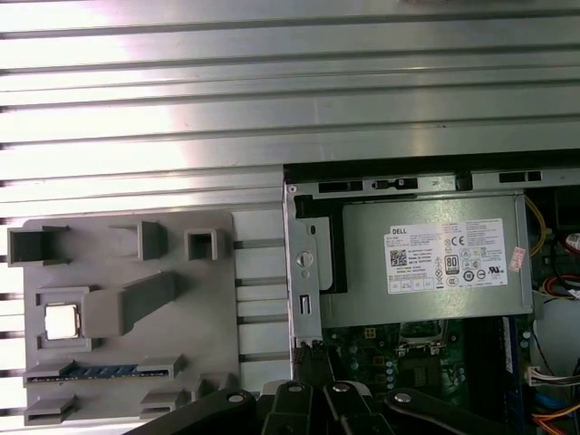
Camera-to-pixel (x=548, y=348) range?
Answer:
The distance between the lens and pixel (x=548, y=348) is 0.380 m.
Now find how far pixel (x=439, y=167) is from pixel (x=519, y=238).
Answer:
Pixel (x=439, y=167) lies at a distance from pixel (x=519, y=238) of about 0.073 m.
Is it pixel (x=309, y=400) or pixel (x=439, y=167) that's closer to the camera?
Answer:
Looking at pixel (x=309, y=400) and pixel (x=439, y=167), what sits nearer the lens is pixel (x=309, y=400).
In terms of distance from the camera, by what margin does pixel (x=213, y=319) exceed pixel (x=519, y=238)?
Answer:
The depth of pixel (x=213, y=319) minus the depth of pixel (x=519, y=238) comes out to 0.145 m.
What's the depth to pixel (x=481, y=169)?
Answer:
Along the camera's viewing axis, pixel (x=481, y=169) is 0.219 m out.
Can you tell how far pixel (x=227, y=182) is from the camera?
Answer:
The z-distance from the camera to pixel (x=227, y=182) is 0.386 m.
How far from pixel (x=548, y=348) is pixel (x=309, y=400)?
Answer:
As the crow flies, pixel (x=309, y=400) to pixel (x=548, y=348) is 0.398 m.
